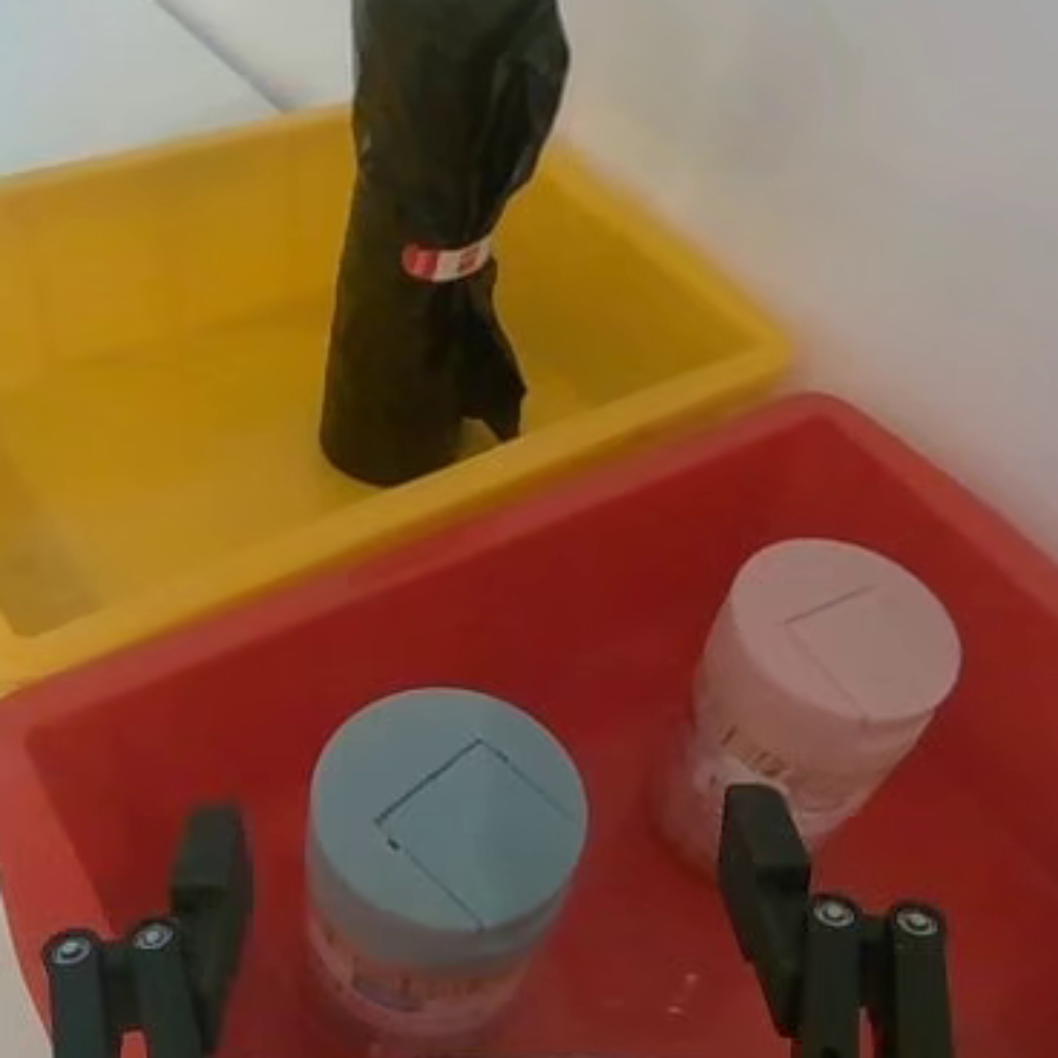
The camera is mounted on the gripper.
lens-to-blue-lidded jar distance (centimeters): 19.3
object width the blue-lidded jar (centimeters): 4.6
